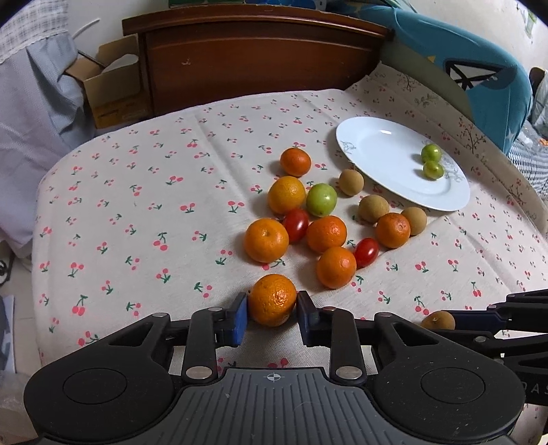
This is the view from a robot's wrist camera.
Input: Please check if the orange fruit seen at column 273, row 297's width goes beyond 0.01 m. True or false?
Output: true
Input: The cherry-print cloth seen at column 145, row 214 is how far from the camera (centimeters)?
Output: 21
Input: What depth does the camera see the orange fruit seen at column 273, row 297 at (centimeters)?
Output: 14
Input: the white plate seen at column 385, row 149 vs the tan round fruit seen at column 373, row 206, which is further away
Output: white plate
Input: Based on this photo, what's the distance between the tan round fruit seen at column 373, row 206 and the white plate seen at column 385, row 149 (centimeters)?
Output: 15
